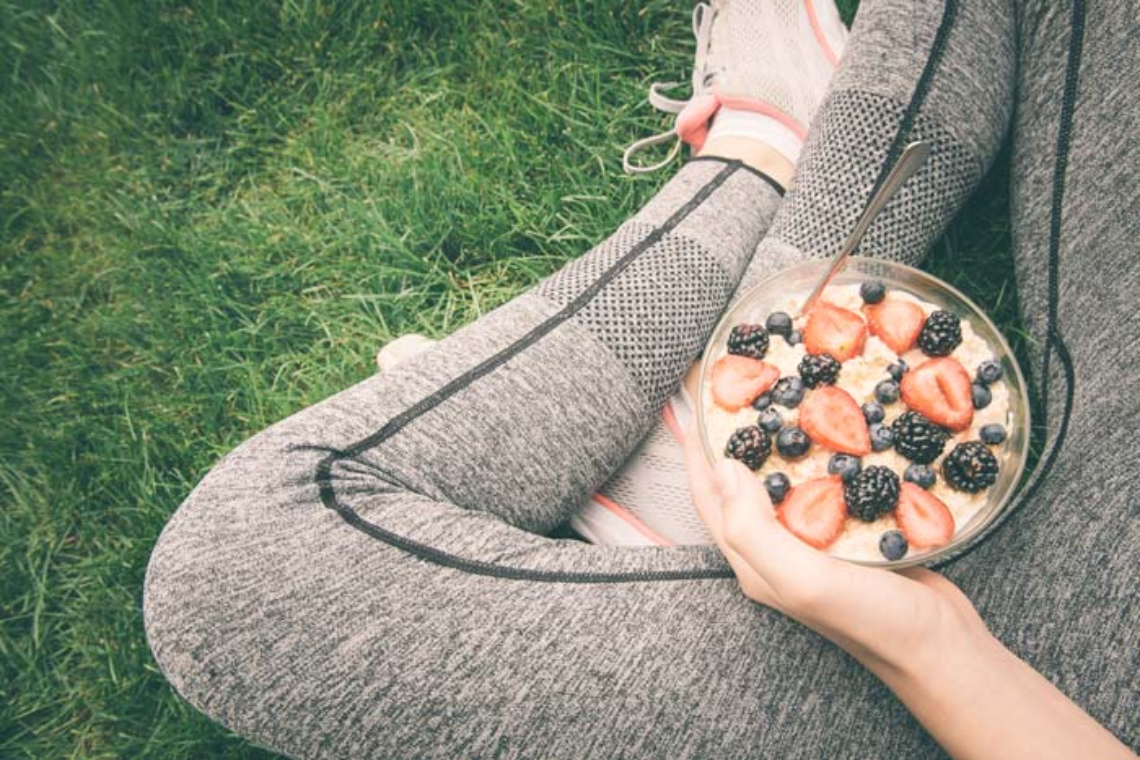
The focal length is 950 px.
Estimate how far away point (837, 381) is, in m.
0.436
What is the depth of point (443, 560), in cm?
42.8
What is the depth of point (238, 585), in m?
0.416
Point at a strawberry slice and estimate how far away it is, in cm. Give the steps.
Location: (940, 393)
Opposite edges: (914, 368), (973, 420)
Size in the image = √((973 − 914)² + (420 − 368)²) = 79 px
Physical size ≈ 3.5 cm
Depth = focal length × physical size ÷ size in the image = 950 × 3.5 ÷ 79 = 42.1 cm
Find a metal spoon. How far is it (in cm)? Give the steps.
Location: (873, 210)
Opposite edges: (798, 314), (922, 140)
Size in the image = √((922 − 798)² + (314 − 140)²) = 214 px
Physical size ≈ 9.0 cm
Depth = focal length × physical size ÷ size in the image = 950 × 9.0 ÷ 214 = 40.0 cm
